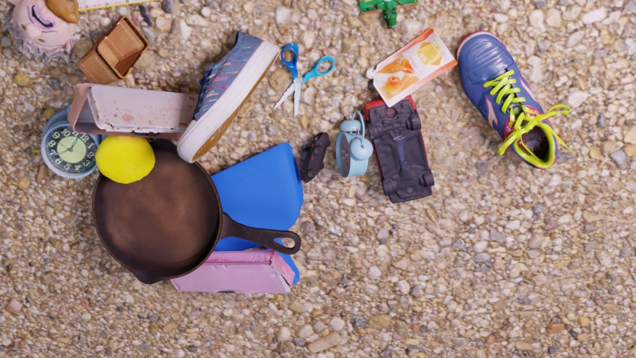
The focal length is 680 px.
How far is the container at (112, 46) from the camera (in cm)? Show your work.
Edges: (88, 81), (139, 30)
True size ~ 11.0 cm
Size in the image = sqrt((139 - 88)**2 + (81 - 30)**2) = 72 px
Depth = focal length * true size / size in the image = 680 * 11.0 / 72 = 103.9 cm
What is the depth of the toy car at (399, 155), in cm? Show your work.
Edges: (381, 99), (406, 201)
True size ~ 16.9 cm
Size in the image = sqrt((406 - 381)**2 + (201 - 99)**2) = 105 px
Depth = focal length * true size / size in the image = 680 * 16.9 / 105 = 109.4 cm
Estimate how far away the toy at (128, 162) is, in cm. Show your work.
Edges: (95, 159), (155, 159)
True size ~ 9.6 cm
Size in the image = 155 - 95 = 60 px
Depth = focal length * true size / size in the image = 680 * 9.6 / 60 = 108.8 cm
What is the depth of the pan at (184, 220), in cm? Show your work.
Edges: (92, 210), (300, 210)
True size ~ 34.4 cm
Size in the image = 300 - 92 = 208 px
Depth = focal length * true size / size in the image = 680 * 34.4 / 208 = 112.5 cm
